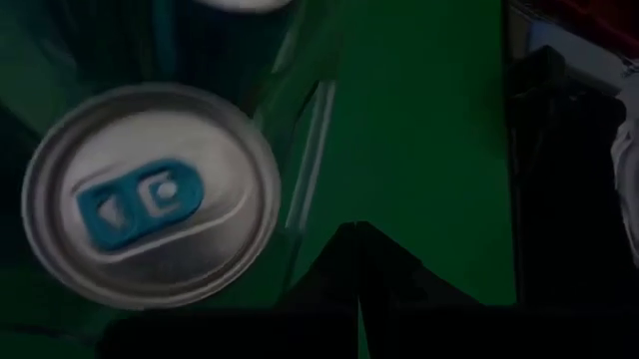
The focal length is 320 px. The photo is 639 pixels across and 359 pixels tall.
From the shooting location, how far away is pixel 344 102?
271 mm

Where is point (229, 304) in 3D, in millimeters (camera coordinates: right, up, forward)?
(-57, -76, 199)

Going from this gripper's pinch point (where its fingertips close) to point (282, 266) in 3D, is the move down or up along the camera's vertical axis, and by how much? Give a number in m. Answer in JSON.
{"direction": "down", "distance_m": 0.038}

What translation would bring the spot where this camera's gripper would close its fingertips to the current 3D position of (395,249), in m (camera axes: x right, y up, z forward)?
(0.009, 0.002, -0.027)

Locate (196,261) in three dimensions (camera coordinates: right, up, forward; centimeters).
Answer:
(-2.9, -1.8, 7.3)

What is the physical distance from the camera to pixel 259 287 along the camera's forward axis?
0.208 metres

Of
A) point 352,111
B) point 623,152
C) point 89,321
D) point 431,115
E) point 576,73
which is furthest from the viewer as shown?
point 576,73

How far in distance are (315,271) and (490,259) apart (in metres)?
0.272

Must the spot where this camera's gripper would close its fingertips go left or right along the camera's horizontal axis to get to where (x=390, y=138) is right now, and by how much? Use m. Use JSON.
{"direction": "right", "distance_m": 0.050}

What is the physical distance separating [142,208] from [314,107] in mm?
201

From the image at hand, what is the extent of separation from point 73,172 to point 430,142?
277 millimetres

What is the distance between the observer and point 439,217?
28.0cm

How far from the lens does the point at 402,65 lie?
12.12 inches

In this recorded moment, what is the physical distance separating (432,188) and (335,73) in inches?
5.17

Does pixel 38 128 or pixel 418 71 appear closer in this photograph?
pixel 38 128

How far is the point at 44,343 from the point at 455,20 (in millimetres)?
435

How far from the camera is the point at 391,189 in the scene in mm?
268

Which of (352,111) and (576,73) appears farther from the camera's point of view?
(576,73)

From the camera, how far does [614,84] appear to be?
668 mm

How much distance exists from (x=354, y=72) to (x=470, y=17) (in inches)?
7.36

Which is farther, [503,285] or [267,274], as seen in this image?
[503,285]

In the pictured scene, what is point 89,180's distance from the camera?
0.071 meters

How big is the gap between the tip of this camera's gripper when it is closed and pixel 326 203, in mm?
133

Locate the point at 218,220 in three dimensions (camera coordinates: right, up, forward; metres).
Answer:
(-0.025, -0.009, 0.077)

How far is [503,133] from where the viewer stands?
337 millimetres

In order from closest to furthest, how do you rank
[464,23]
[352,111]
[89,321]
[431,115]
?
[89,321]
[352,111]
[431,115]
[464,23]

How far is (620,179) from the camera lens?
0.489 metres
